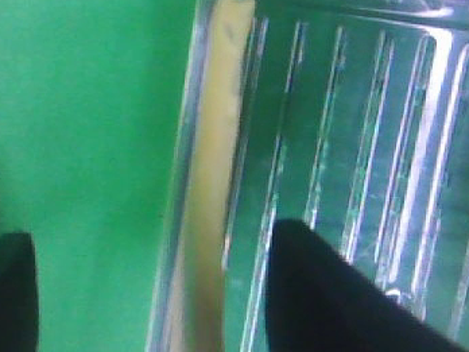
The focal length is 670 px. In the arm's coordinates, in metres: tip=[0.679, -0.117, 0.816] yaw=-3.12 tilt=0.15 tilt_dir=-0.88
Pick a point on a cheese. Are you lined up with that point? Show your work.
Cheese: at (205, 259)
Spot straight below the gripper: (159, 151)
Error right in the picture ~ 0.011 m
Error up in the picture ~ 0.008 m (measured in the arm's xy plane; from this camera angle, the point appears below the landing spot)
Picture right, in the arm's axes = (cos(yaw), sin(yaw)) = (cos(-3.12), sin(-3.12)) = (-1.000, -0.022)
Picture up, in the arm's axes = (-sin(yaw), cos(yaw)) = (0.022, -1.000)
Move = error right * picture right + error up * picture up = 0.011 * (-1.000, -0.022) + 0.008 * (0.022, -1.000) = (-0.011, -0.008) m
New position = tip + move = (0.679, -0.117) + (-0.011, -0.008) = (0.668, -0.125) m
Length of the move = sqrt((-0.011)**2 + (-0.008)**2) = 0.014 m
Lined up (within 0.02 m)? 0.014 < 0.02, so yes
